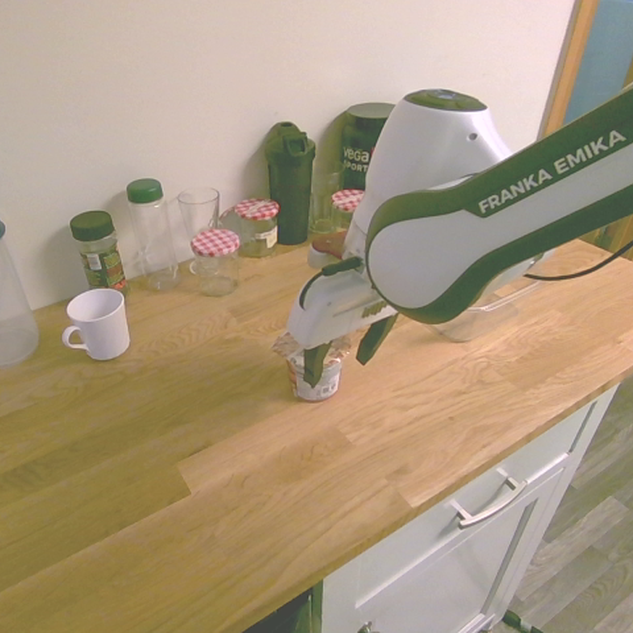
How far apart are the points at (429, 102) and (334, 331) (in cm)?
23.9
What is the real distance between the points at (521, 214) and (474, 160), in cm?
12.7
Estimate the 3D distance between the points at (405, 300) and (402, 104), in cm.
17.9
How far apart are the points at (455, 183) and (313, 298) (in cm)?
17.1
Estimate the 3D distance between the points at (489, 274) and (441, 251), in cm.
3.5
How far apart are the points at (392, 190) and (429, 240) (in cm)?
12.1
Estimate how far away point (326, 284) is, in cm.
51.3
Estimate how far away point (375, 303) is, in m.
0.57
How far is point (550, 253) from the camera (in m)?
0.43
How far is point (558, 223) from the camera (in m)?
0.30
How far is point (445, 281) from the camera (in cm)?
35.7
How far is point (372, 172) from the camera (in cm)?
47.5
